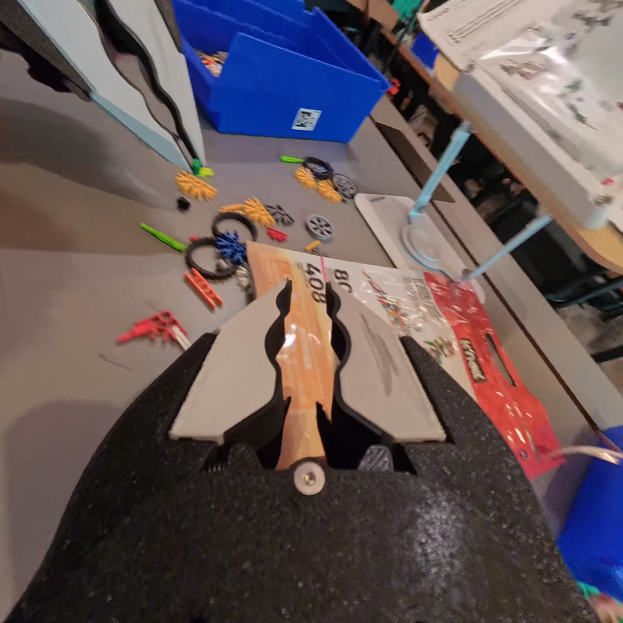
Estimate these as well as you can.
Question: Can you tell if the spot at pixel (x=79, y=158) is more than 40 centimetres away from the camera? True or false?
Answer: false

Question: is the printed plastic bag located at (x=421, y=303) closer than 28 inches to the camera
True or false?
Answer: true

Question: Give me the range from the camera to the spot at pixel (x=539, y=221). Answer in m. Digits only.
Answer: 0.272

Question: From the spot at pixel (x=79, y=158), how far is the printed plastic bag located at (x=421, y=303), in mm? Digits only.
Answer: 379

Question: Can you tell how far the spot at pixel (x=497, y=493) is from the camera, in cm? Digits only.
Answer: 5.3

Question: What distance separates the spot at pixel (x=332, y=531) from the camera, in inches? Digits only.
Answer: 1.8

